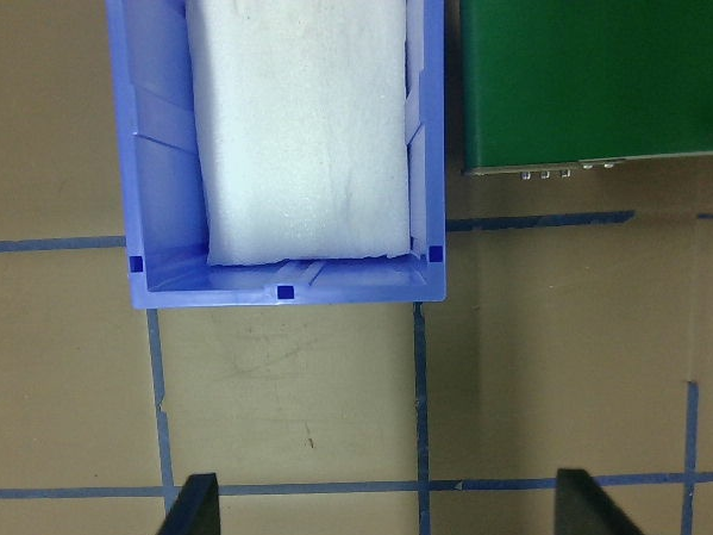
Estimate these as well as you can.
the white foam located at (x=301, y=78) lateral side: Left
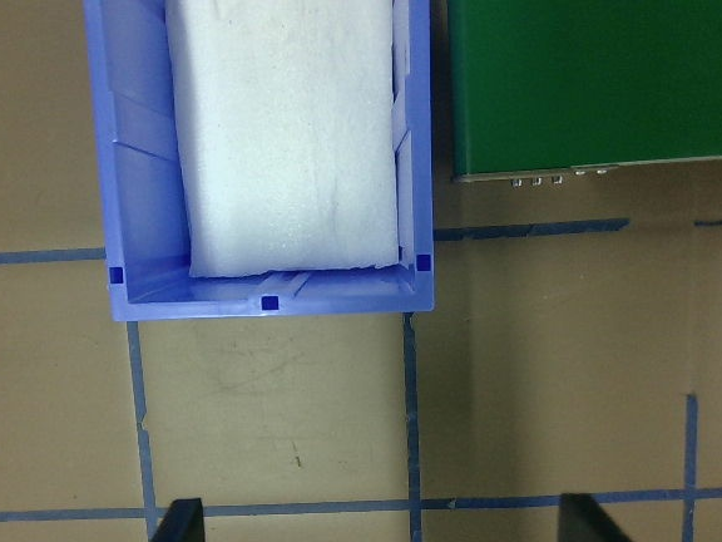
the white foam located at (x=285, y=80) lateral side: Left
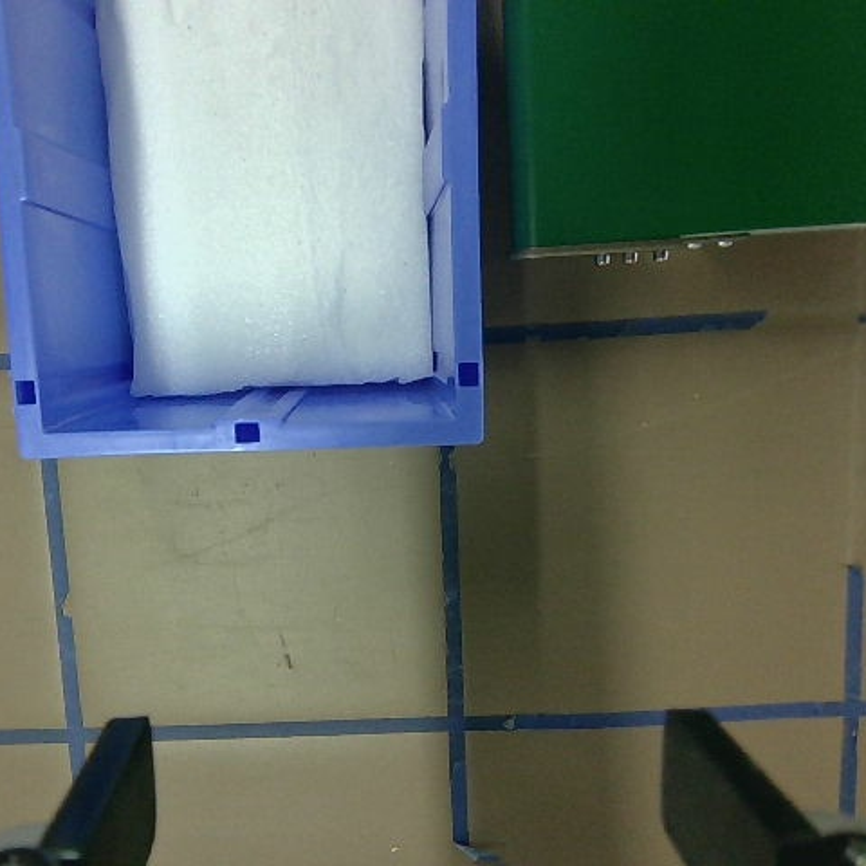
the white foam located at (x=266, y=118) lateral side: Left
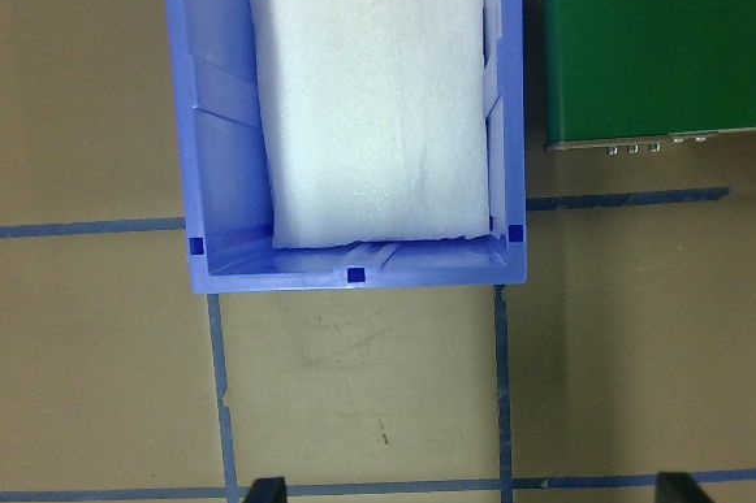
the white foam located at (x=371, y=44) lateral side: Left
